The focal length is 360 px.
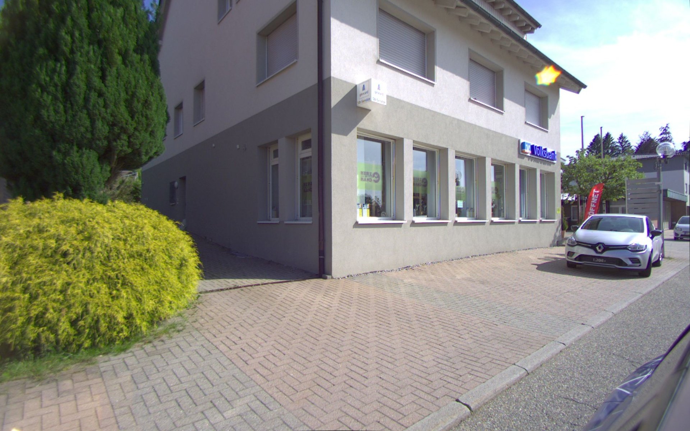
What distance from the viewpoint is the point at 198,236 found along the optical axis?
12.8 m

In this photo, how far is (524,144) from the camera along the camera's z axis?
12.6 meters

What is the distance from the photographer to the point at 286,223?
27.8 ft

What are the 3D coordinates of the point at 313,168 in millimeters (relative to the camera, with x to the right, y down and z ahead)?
(-568, -883, 7618)

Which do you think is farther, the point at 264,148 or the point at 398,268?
the point at 264,148

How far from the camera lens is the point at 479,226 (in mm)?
10844

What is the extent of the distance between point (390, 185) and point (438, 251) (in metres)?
2.15

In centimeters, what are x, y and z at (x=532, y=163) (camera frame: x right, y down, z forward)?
(724, -174, 1349)

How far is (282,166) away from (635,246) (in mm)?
8491

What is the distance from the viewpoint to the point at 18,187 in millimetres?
5120

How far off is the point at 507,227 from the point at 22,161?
488 inches

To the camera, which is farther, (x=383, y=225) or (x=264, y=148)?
(x=264, y=148)

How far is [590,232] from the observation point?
29.6 feet

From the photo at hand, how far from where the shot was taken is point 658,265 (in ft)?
32.9

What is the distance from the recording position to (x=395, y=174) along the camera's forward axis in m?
8.85

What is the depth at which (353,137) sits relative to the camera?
297 inches

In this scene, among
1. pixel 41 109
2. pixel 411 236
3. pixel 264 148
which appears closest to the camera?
pixel 41 109

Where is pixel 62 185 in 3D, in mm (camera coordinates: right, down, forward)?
(-3879, -342, 4976)

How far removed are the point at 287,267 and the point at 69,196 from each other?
4221mm

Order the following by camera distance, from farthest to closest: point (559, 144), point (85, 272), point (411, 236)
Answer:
point (559, 144)
point (411, 236)
point (85, 272)

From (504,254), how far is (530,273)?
2963 mm

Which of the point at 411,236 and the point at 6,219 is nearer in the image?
the point at 6,219

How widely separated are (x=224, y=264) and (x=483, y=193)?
8.06 m
